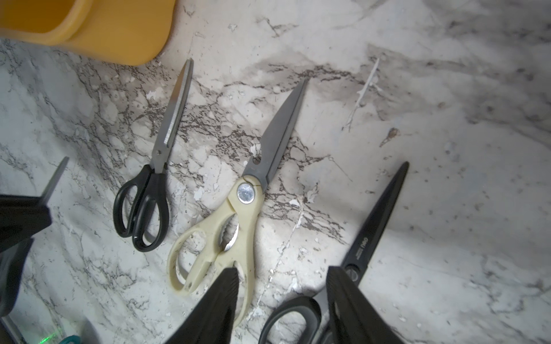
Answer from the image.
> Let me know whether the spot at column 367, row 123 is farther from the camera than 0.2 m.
No.
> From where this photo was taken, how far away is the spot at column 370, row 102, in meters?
0.121 m.
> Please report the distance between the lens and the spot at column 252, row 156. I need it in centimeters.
14.4 cm.
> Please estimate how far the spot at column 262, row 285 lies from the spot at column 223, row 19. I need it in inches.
7.7 in.
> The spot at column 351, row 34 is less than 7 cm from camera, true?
No.
